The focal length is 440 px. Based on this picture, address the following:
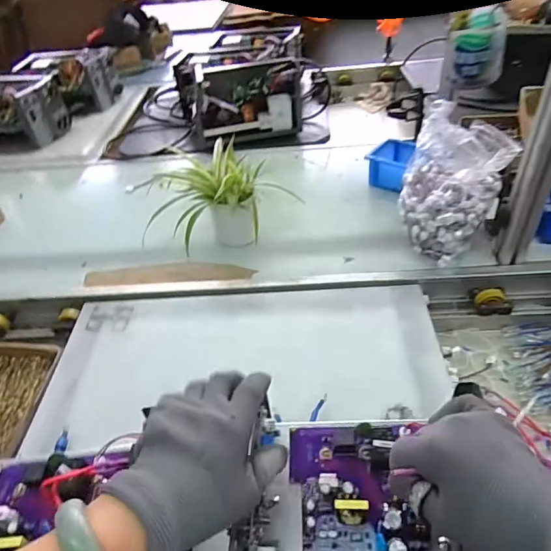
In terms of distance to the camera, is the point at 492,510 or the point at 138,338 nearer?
the point at 492,510

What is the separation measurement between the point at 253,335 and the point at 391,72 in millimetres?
1277

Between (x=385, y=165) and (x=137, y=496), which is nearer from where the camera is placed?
(x=137, y=496)

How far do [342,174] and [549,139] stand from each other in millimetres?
474

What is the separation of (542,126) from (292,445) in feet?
1.75

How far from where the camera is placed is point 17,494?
39.5cm

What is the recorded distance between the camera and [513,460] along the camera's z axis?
0.28 m

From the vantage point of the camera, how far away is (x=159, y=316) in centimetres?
73.5

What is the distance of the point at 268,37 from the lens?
1426 mm

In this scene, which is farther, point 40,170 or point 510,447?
point 40,170

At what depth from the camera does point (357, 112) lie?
146.6 centimetres

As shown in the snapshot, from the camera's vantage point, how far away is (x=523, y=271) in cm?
75.1

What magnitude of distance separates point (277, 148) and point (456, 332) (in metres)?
0.69

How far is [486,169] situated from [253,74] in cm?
68.4

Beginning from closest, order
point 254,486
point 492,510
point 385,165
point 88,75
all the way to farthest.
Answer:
point 492,510
point 254,486
point 385,165
point 88,75

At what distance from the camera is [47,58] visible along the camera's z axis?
1.48 meters

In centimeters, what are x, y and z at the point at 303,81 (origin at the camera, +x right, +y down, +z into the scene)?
(9.4, -66.1, 148.7)

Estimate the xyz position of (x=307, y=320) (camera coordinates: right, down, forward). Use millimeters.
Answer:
(51, 73, 704)

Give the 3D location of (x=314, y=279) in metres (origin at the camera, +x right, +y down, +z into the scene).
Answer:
(0.069, 0.006, 0.764)

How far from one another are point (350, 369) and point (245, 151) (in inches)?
28.43

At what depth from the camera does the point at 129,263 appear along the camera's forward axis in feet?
2.76

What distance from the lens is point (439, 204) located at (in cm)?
71.2

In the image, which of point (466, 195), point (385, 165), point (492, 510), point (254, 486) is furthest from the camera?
point (385, 165)
